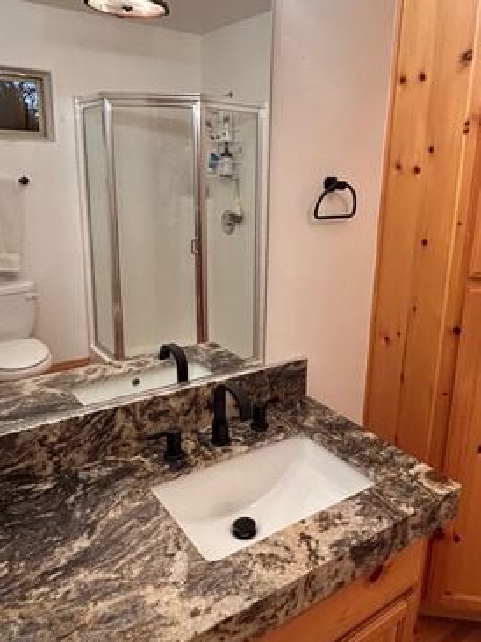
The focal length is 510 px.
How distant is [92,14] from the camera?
104 centimetres

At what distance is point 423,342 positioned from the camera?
152 cm

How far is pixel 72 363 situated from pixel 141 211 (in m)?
0.38

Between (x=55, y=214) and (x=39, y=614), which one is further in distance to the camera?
(x=55, y=214)

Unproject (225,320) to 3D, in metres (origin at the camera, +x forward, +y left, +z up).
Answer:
(1.38, 0.03, 0.01)

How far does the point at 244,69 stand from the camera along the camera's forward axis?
121cm

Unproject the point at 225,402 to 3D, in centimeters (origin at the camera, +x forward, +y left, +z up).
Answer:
(127, 3, -20)

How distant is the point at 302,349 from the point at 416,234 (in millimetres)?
481

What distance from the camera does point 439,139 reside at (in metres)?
1.36

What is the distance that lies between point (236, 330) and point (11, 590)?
2.50ft

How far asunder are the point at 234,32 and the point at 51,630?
3.96 feet

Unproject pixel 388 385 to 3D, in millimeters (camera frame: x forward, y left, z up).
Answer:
(1656, -495, -208)

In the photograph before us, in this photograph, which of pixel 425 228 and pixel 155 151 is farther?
pixel 425 228

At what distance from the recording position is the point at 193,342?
4.41ft

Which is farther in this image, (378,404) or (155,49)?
(378,404)

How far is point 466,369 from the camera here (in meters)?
1.45

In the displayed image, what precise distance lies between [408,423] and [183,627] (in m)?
1.06

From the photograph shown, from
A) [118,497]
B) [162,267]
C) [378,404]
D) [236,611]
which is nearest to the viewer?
[236,611]

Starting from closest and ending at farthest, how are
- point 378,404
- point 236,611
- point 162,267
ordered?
point 236,611, point 162,267, point 378,404

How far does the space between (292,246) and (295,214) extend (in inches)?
3.4

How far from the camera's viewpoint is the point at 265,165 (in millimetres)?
1306

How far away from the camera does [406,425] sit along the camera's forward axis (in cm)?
162

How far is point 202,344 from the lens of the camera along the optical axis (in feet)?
4.46
